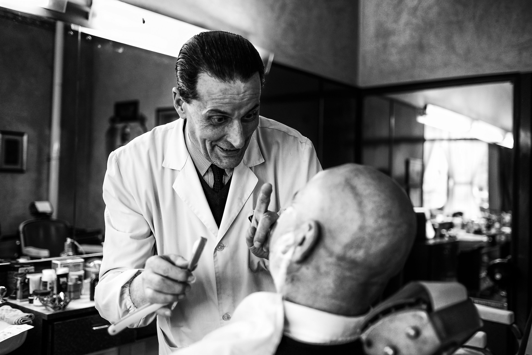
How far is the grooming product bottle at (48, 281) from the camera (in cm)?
205.0
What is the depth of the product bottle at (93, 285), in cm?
207.0
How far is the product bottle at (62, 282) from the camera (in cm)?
208.0
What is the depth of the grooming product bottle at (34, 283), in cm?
205.0
